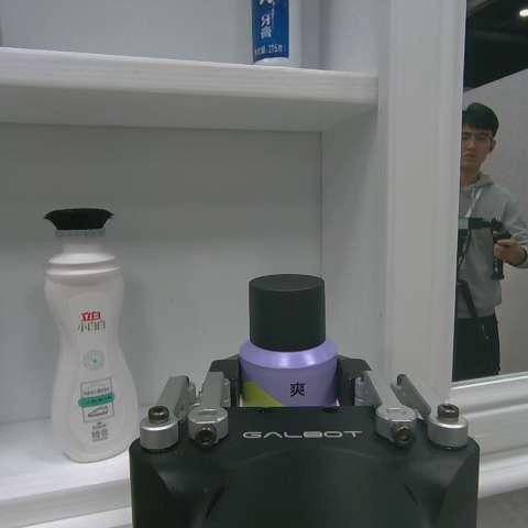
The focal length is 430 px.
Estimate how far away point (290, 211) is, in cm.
33.7
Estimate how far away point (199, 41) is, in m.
0.287
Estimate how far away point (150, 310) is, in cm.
31.5
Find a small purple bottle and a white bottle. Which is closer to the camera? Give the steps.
Small purple bottle: pixel (289, 362), depth ≈ 17.6 cm
White bottle: pixel (88, 341), depth ≈ 24.0 cm
Comparison: 17.6 < 24.0
Closer: small purple bottle
